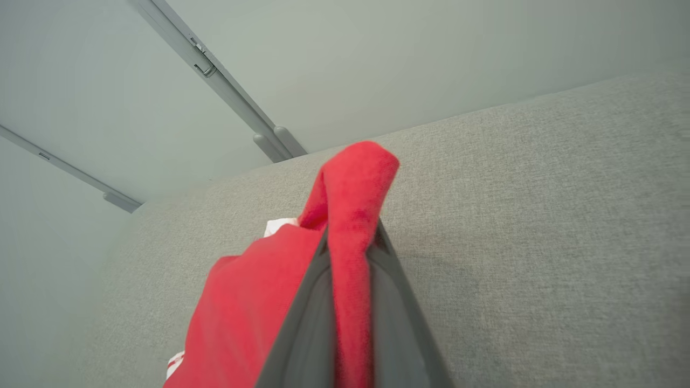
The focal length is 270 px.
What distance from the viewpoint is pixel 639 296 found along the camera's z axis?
0.132 meters

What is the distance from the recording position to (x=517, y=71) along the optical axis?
1.483 feet

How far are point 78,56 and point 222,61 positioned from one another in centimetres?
36.1

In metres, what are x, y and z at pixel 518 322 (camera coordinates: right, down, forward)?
(0.100, 0.075, 0.150)

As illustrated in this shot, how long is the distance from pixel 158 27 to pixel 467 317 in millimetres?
675

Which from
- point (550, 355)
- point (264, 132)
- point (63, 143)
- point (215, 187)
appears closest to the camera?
point (550, 355)

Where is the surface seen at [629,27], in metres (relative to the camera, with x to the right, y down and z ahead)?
(0.417, -0.241, 0.360)

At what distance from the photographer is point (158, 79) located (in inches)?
23.90

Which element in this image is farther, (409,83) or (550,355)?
(409,83)

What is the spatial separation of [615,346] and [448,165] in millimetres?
156

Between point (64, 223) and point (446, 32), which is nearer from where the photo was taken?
point (446, 32)

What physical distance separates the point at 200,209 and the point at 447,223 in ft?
1.100

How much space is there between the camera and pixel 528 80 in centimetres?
46.1

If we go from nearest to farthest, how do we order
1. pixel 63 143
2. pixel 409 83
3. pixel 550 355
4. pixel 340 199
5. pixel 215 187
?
pixel 340 199
pixel 550 355
pixel 215 187
pixel 409 83
pixel 63 143

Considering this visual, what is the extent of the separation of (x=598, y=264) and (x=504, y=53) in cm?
41.0

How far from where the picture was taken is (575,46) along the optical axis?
15.72 inches

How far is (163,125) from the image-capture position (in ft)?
2.439

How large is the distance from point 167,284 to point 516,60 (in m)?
0.609

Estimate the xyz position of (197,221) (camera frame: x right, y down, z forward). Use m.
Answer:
(-0.200, 0.040, 0.359)

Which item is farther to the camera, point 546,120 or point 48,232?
point 48,232

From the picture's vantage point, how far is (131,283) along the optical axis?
347mm

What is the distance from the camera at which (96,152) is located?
3.012 ft

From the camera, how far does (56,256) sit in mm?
959
